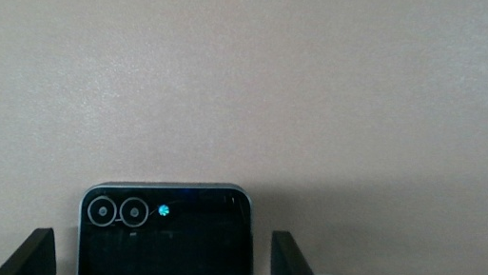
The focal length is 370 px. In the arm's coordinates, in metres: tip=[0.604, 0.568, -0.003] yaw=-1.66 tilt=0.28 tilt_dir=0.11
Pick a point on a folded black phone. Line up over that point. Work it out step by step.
Folded black phone: at (165, 258)
Going straight down, the gripper lands at: (166, 240)
Offset right in the image ~ 0.001 m
Offset up in the image ~ -0.006 m
Image right, in the arm's axes = (cos(yaw), sin(yaw)) = (cos(-1.66), sin(-1.66)) = (-0.089, -0.996)
Image up, in the arm's axes = (-sin(yaw), cos(yaw)) = (0.996, -0.089)
Move = offset right * image right + offset up * image up = 0.001 * (-0.089, -0.996) + (-0.006) * (0.996, -0.089) = (-0.006, 0.000) m
Goal = tip + move = (0.604, 0.568) + (-0.006, 0.000) = (0.598, 0.568) m
Distance to move = sqrt((-0.006)**2 + 0.000**2) = 0.006 m
Lined up before moving (within 0.02 m)? 0.006 < 0.02, so yes
